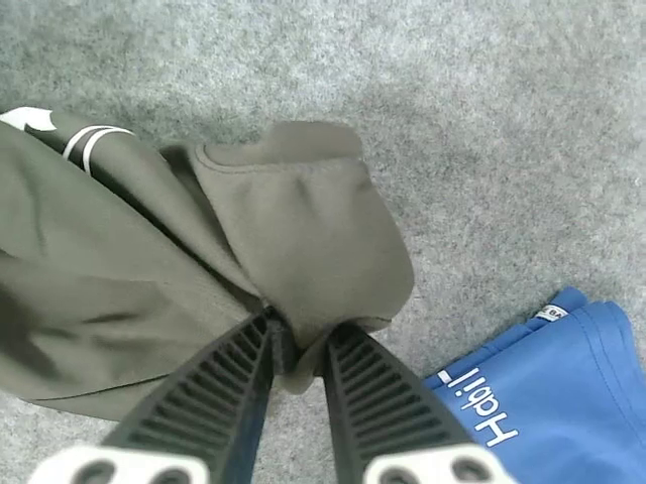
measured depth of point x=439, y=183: 25.1 centimeters
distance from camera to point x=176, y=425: 8.5 centimeters
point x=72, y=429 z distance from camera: 24.9 centimeters
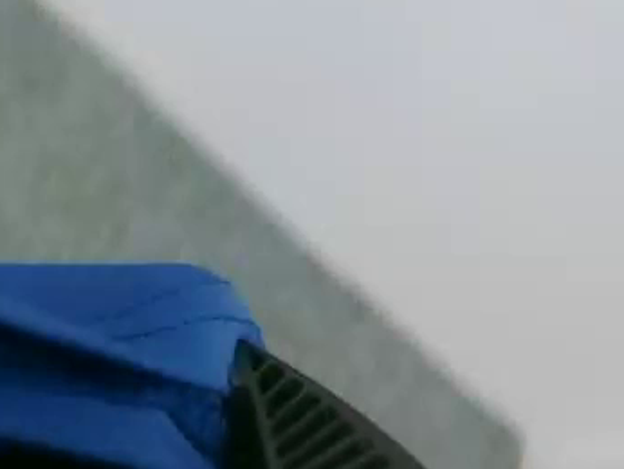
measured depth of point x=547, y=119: 43.1 centimeters
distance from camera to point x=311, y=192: 50.0 centimeters
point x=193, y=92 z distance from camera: 45.3 centimeters
